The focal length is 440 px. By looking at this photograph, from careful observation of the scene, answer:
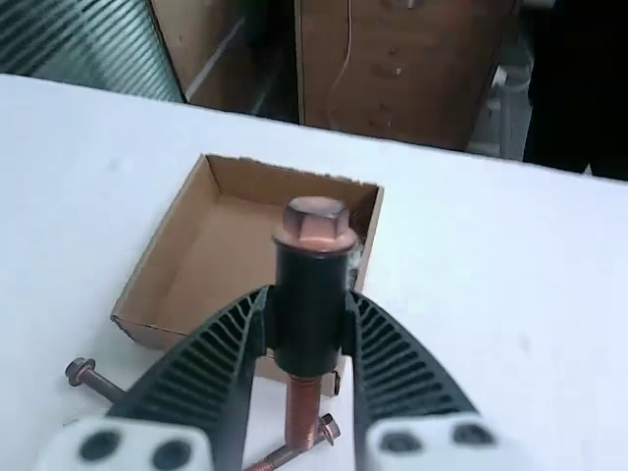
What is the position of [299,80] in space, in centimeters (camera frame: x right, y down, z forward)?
(-6.1, -40.6, 116.1)

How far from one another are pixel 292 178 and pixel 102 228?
170mm

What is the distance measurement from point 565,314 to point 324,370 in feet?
0.885

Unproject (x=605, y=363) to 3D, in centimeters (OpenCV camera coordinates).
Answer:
(19.8, 8.9, 31.0)

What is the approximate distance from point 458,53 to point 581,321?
2.811 ft

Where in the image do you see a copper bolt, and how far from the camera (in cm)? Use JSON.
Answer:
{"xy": [312, 225], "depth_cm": 11.5}

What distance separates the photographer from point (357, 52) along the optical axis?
41.95 inches

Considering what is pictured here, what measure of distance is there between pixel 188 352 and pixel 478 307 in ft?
0.917

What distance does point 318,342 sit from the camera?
4.99 inches

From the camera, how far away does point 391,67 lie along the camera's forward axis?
1083 mm

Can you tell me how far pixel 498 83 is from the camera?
1.495 metres

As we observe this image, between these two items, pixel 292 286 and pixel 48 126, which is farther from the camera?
pixel 48 126

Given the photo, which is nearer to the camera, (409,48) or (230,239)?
(230,239)

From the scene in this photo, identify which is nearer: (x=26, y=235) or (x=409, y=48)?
(x=26, y=235)

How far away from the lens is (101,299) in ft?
1.121

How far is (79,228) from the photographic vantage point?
379mm

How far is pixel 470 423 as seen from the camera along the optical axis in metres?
0.078

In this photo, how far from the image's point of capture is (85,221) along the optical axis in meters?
0.383

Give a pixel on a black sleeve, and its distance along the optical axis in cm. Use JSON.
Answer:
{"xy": [309, 294], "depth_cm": 11.9}
